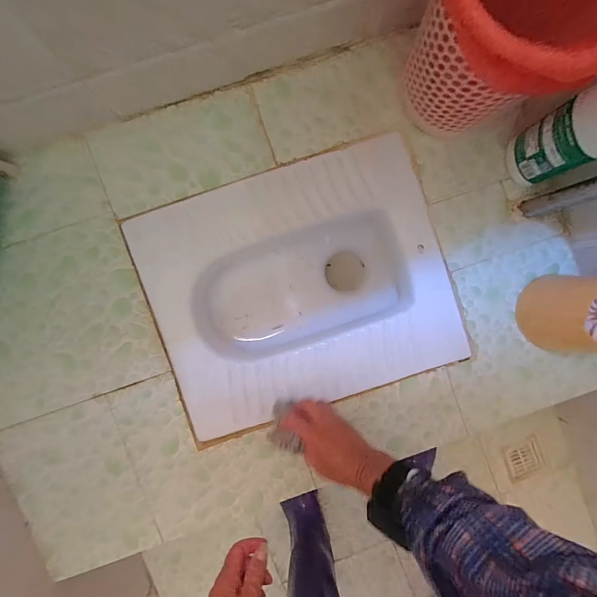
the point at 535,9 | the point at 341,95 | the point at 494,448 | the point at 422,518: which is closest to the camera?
the point at 422,518

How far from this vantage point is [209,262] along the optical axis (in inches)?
21.69

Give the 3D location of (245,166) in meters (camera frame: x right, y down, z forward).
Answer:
(-0.094, -0.232, 0.529)

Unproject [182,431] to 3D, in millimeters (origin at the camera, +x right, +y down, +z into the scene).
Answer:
(-209, 240, 541)

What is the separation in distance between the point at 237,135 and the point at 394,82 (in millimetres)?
278

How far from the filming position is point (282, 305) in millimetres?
646

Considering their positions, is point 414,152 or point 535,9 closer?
point 535,9

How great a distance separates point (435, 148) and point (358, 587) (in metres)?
1.023

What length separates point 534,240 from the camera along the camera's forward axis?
0.529m

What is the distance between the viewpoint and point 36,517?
1.811 feet

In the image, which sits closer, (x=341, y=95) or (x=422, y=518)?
(x=422, y=518)

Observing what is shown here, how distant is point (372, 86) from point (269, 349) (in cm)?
51.6

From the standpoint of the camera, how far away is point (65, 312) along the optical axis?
1.747ft

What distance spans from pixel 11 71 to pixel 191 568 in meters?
1.062

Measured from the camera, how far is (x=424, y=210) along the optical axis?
524mm

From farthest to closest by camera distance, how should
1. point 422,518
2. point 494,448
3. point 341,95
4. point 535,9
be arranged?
point 494,448 → point 341,95 → point 535,9 → point 422,518

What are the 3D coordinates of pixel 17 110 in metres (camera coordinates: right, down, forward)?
(-0.434, -0.291, 0.462)

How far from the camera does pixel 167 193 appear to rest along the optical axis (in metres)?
0.518

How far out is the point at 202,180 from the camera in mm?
525

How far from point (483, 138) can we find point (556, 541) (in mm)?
539

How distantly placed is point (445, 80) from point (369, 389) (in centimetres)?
48.0

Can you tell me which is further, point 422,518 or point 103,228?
point 103,228

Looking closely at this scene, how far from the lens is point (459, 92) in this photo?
396mm
